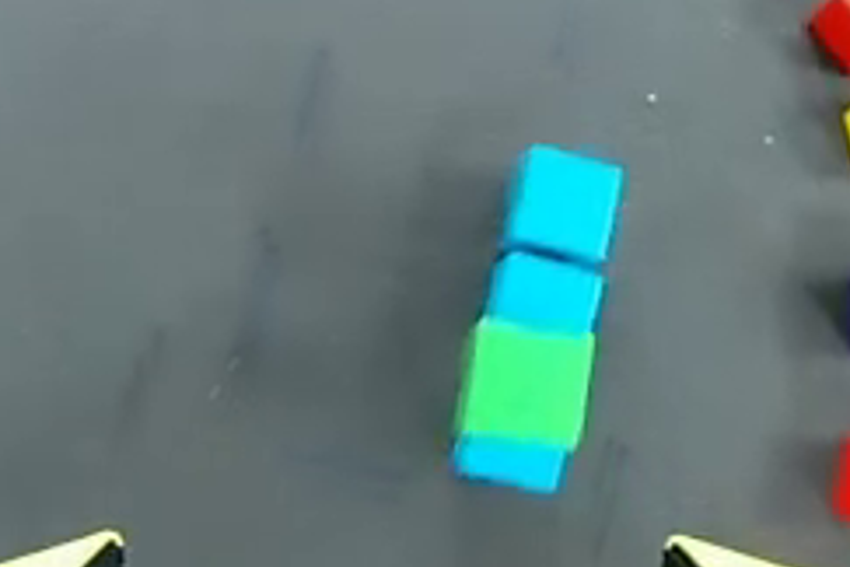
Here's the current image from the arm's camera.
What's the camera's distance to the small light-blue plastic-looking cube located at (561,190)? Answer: The camera is 8.7 inches from the small light-blue plastic-looking cube located at (561,190).
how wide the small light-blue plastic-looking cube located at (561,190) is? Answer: About 1.3 inches, judging by the image.
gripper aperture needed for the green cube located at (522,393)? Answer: Around 1.2 inches, I'd say.
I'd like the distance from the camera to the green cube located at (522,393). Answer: The green cube located at (522,393) sits about 7.2 inches away.
